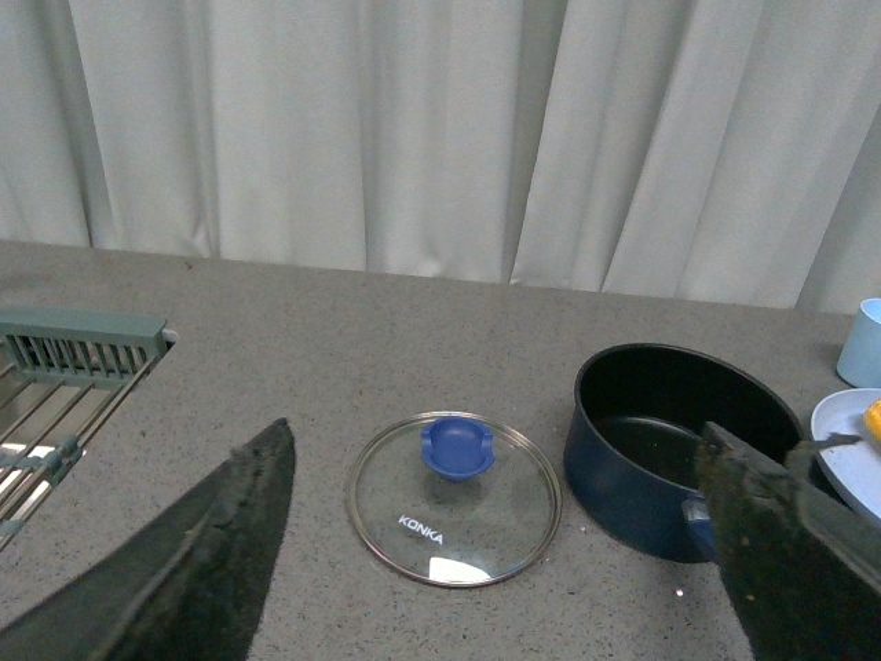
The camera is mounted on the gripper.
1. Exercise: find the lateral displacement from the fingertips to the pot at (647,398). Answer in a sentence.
The left/right gap between the gripper fingers and the pot at (647,398) measures 7.2 inches to the right.
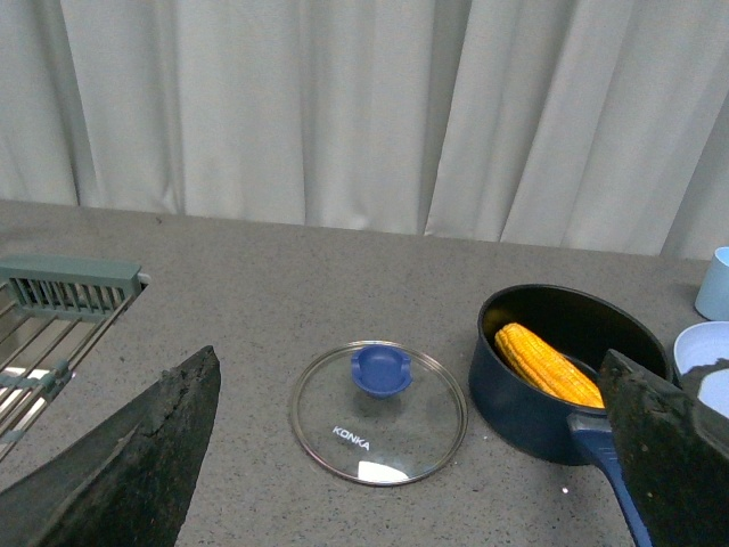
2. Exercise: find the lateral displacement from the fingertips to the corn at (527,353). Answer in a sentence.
The left/right gap between the gripper fingers and the corn at (527,353) measures 5.8 inches to the right.
